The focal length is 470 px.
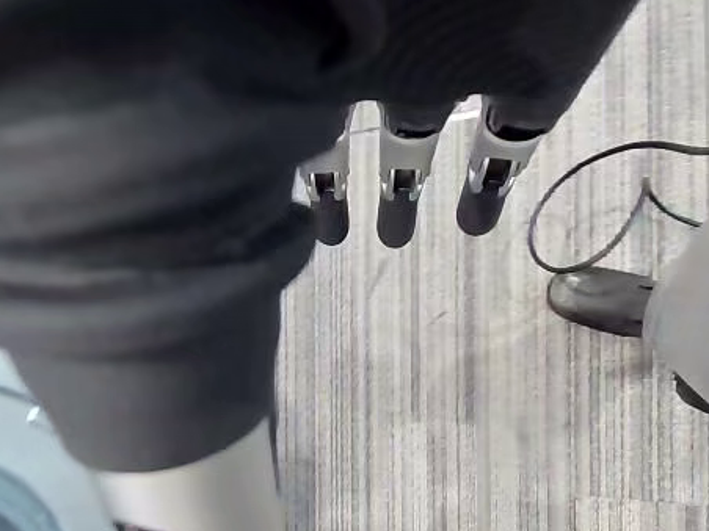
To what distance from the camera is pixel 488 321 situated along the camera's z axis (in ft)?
1.880

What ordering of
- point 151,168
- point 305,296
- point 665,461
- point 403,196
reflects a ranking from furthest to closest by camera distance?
point 305,296 > point 665,461 > point 403,196 > point 151,168

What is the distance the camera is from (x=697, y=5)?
1.717 ft

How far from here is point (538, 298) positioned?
0.557 m

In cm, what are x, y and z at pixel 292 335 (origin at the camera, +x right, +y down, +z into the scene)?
(-8.7, 10.0, 66.1)

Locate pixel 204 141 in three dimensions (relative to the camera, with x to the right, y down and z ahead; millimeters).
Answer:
(-13, -11, 42)

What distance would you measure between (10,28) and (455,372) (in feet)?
1.926

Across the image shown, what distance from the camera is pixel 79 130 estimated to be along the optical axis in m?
0.038

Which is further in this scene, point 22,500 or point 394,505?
point 394,505

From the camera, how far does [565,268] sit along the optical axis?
1.803ft

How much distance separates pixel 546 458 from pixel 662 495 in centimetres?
12.2

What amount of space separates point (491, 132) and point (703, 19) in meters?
0.568

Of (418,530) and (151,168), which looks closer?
(151,168)

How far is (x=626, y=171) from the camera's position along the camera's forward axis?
0.537 metres

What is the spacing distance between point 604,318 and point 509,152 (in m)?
0.442

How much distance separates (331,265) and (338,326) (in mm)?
84

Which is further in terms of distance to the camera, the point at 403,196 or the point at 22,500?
the point at 22,500

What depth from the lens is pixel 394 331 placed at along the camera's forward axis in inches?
24.08

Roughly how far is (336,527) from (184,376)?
65.9cm

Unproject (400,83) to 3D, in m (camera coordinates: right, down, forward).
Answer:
(0.006, -0.024, 0.065)

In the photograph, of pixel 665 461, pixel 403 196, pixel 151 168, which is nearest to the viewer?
pixel 151 168

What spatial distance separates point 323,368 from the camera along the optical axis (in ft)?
2.100

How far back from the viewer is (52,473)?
419 millimetres
